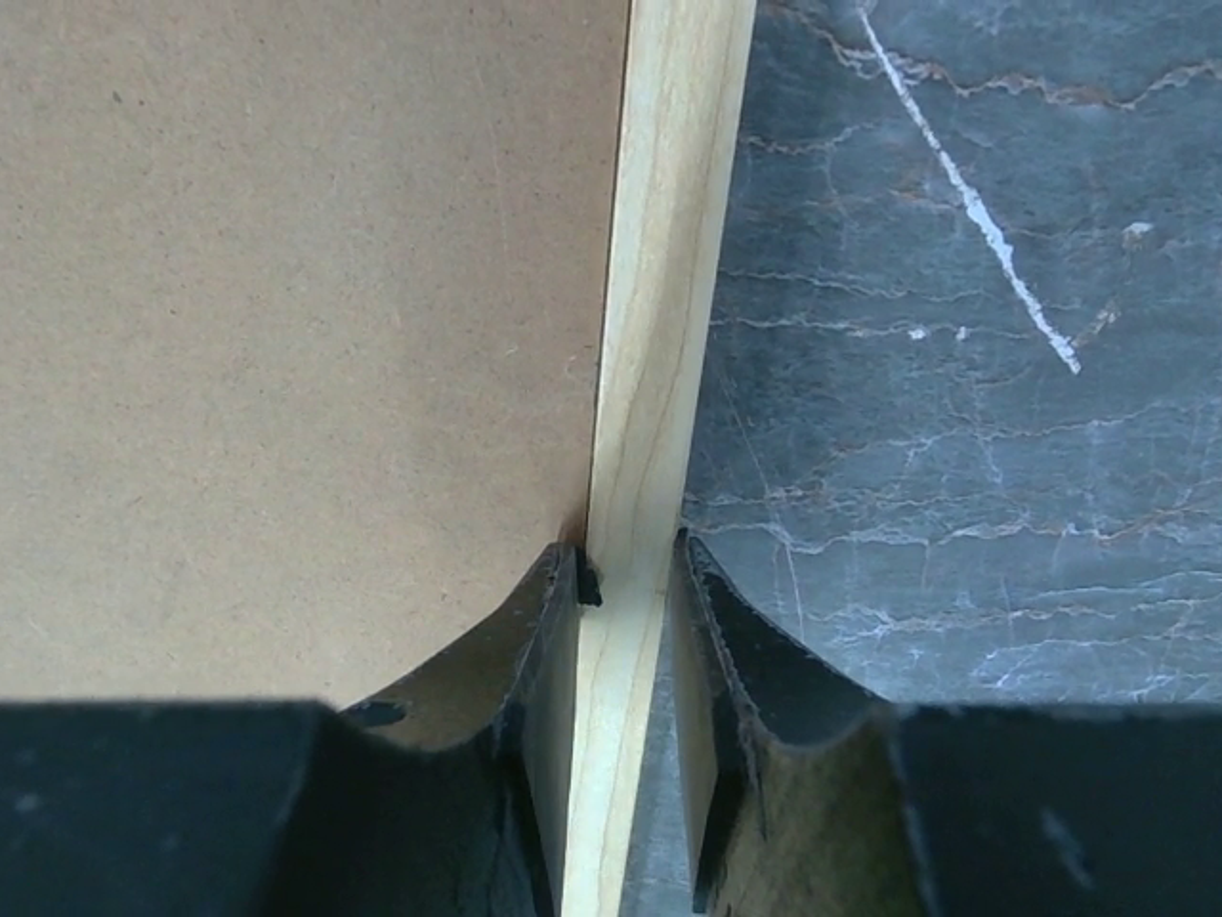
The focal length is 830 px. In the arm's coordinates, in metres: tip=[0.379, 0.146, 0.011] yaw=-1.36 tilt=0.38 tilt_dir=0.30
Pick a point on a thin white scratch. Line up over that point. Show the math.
Thin white scratch: at (978, 211)
Where the gripper would land: (625, 544)
Offset right in the image ≈ 0.054 m
Offset up in the image ≈ 0.060 m
Image right, in the arm's axes = (cos(yaw), sin(yaw)) = (cos(-1.36), sin(-1.36)) = (0.209, -0.978)
Image up, in the arm's axes = (-sin(yaw), cos(yaw)) = (0.978, 0.209)
Move = offset right × image right + offset up × image up = 0.054 × (0.209, -0.978) + 0.060 × (0.978, 0.209) = (0.070, -0.040) m
Target = tip + move = (0.379, 0.146) + (0.070, -0.040) = (0.449, 0.106) m
Distance to move = √(0.070² + (-0.040)²) = 0.081 m
Lined up before moving (within 0.02 m)? 0.081 ≥ 0.02, so no
